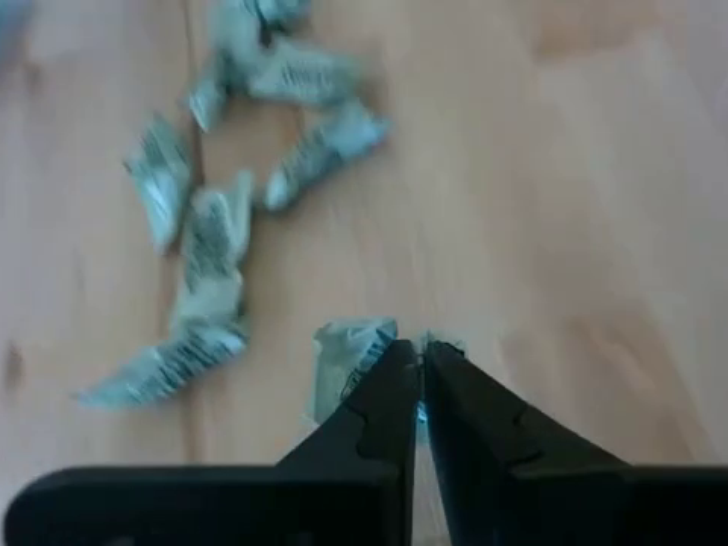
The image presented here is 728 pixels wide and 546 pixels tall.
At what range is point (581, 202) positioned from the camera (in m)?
0.154

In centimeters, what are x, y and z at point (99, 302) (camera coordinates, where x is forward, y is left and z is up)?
(18.4, 9.8, -1.1)

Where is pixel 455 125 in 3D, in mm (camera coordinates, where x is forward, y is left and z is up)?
(175, -33, 53)

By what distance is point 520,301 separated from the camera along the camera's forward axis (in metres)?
0.148

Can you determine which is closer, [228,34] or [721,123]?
[721,123]

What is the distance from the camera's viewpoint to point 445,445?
3.31 inches

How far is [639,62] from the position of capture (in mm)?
167

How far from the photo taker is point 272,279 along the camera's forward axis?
6.70 inches

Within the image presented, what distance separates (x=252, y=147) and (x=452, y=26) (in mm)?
92

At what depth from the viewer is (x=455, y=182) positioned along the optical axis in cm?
16.7

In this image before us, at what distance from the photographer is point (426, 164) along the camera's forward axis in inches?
6.78

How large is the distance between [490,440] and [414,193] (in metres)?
0.117

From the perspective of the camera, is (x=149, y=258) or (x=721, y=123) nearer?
(x=721, y=123)

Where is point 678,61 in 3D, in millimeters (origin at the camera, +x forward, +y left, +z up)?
(164, -107, 72)

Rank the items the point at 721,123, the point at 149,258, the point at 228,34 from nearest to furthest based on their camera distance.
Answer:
the point at 721,123 < the point at 149,258 < the point at 228,34

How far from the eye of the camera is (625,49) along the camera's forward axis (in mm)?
170

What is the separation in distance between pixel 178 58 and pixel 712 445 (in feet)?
0.800

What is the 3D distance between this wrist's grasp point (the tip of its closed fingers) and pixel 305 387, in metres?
0.057

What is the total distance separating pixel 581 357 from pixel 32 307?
0.197 metres

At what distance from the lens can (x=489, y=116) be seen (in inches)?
6.83

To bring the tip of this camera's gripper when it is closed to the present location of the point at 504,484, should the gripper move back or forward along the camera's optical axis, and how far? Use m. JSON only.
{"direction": "back", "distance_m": 0.051}

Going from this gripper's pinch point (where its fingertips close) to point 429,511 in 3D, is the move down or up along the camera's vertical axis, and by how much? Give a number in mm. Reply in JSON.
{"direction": "down", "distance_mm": 45}

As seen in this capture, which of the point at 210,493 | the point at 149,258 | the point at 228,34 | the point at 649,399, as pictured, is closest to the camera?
the point at 210,493

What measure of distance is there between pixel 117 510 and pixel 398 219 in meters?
0.140

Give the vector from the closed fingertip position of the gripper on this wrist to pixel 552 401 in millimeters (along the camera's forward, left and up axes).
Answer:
(27, -40, -16)

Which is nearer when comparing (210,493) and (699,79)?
(210,493)

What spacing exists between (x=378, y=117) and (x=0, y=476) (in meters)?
0.182
